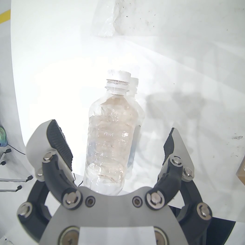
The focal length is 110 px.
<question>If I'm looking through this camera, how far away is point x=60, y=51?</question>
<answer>About 18.2 cm.</answer>
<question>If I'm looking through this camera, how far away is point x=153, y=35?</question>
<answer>About 14.5 cm.</answer>
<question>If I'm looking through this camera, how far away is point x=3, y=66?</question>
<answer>About 99.0 cm.</answer>
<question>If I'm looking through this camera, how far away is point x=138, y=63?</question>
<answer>About 15.8 cm.</answer>
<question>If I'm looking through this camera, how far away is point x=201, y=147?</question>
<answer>About 16.5 cm.</answer>
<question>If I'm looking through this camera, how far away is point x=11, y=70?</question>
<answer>About 97.1 cm.</answer>
